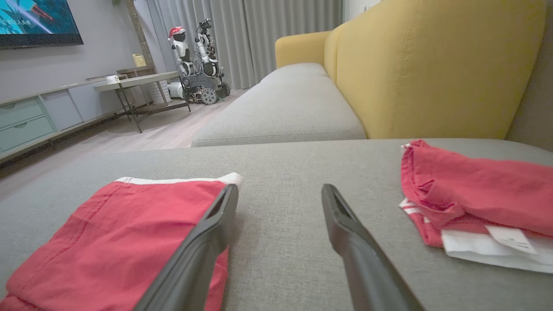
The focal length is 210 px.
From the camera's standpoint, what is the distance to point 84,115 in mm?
1961

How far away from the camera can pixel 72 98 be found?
1864mm

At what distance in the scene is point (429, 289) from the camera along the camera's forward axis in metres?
0.164

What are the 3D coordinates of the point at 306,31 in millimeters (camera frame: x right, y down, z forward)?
(434, -2086, 3121)

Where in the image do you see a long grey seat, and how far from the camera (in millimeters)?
[284,108], 739 millimeters

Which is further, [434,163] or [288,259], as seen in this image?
[434,163]

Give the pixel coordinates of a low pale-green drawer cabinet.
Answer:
[25,121]

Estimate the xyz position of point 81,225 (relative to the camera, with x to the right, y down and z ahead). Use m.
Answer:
(-0.190, 0.051, 0.201)

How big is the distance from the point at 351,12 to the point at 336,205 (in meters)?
3.057

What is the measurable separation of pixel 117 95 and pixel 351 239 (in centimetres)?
296.6

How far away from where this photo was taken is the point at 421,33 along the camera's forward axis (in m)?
0.426

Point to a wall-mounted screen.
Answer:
(39, 22)

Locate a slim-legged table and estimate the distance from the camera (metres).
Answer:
(134, 82), 1.835 metres

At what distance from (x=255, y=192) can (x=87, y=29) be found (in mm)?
3346

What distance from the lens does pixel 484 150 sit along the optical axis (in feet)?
1.182

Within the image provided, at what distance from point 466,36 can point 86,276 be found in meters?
0.688

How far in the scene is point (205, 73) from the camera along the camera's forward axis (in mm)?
2770

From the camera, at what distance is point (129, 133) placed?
79.81 inches

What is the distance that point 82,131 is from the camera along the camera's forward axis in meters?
2.276

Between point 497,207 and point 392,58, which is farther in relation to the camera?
point 392,58

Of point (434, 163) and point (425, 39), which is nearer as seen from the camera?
point (434, 163)
